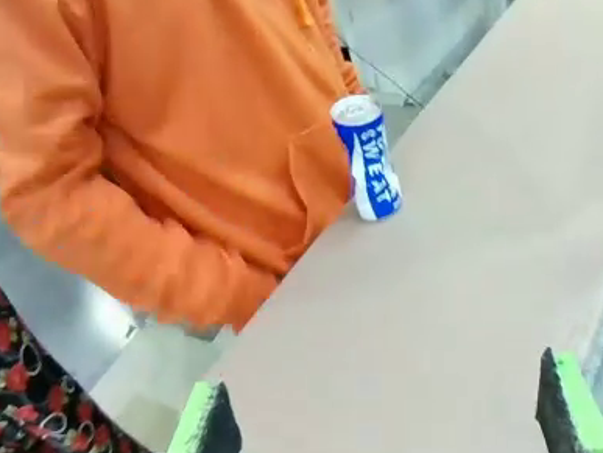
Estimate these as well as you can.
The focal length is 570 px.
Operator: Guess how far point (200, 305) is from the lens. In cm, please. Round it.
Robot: Its depth is about 60 centimetres.
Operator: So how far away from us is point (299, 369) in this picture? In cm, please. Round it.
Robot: That's 49 centimetres.
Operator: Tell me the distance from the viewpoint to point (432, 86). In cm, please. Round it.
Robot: It's roughly 242 centimetres from the lens.
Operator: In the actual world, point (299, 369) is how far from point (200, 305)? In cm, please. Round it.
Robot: Around 16 centimetres, point to point.
